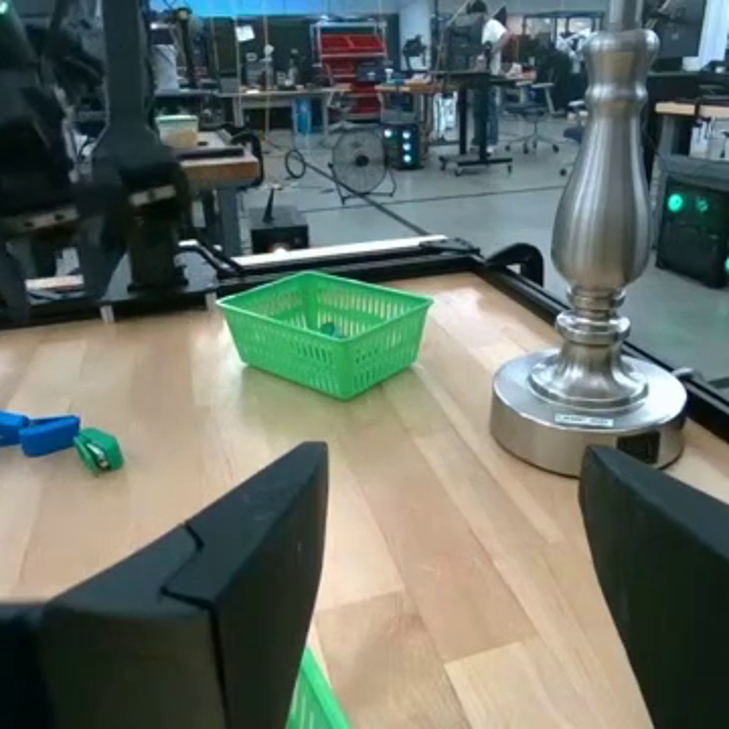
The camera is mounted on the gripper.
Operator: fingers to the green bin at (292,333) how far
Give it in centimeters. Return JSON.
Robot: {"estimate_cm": 40.7}
